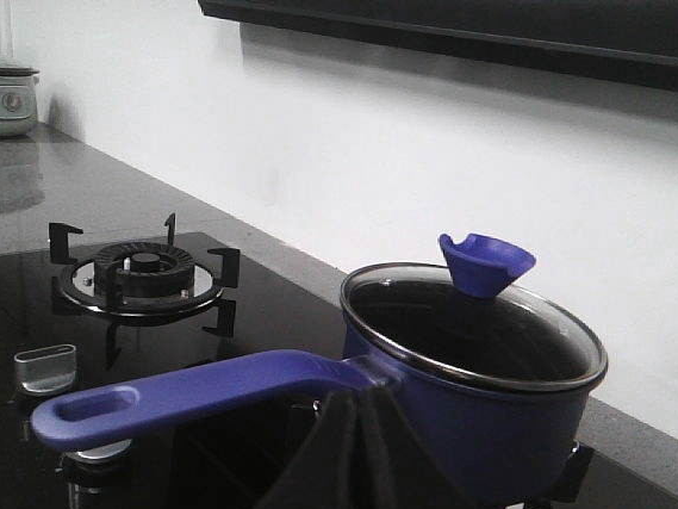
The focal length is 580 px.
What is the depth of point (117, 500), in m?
0.39
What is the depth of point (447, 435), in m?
0.32
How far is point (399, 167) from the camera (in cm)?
72.3
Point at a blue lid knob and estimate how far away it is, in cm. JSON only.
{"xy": [485, 262], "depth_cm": 34.6}
